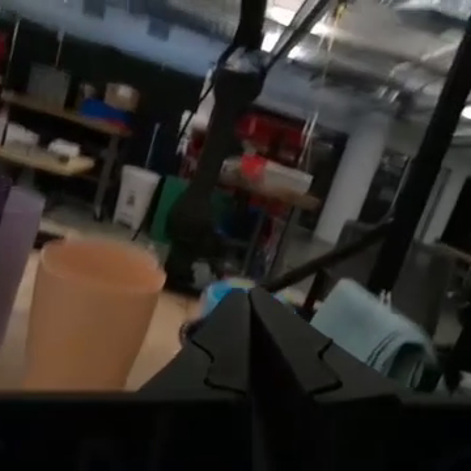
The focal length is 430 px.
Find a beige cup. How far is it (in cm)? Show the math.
Location: (98, 287)
Opposite edges: (32, 310), (147, 323)
Apparent size = √((147 - 32)² + (323 - 310)²) = 116 px
True size ≈ 7.3 cm
Distance from the camera = focal length × true size / apparent size = 430 × 7.3 / 116 = 27.1 cm
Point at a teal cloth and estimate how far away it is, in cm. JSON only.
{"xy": [372, 331], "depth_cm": 30.2}
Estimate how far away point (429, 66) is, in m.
5.140
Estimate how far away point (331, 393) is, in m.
0.058
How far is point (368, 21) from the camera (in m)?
4.827
